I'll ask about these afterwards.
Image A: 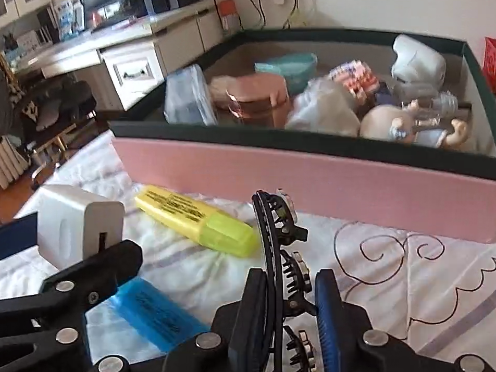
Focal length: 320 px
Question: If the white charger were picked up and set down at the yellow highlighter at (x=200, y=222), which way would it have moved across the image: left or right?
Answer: Right.

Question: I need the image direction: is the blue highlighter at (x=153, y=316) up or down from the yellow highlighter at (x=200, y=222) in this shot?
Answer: Down.

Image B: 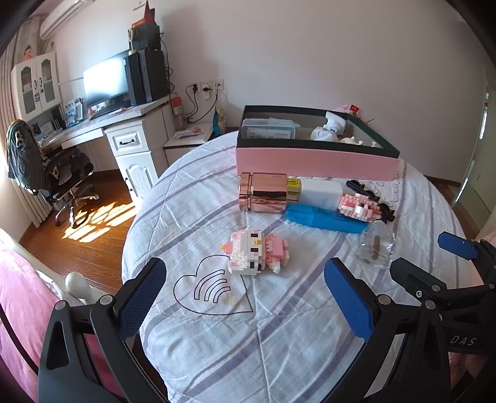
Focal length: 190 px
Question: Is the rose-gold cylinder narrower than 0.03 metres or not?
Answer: No.

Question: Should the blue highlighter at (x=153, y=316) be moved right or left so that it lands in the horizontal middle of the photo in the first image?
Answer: Right.

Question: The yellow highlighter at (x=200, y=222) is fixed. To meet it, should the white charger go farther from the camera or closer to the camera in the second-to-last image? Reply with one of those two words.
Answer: Farther.

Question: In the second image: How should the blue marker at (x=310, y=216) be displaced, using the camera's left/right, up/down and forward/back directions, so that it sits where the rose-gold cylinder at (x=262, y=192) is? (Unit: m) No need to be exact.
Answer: Left by 0.05 metres, up by 0.02 metres, forward by 0.00 metres.

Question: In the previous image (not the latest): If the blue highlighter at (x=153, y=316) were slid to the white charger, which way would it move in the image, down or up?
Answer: Up.

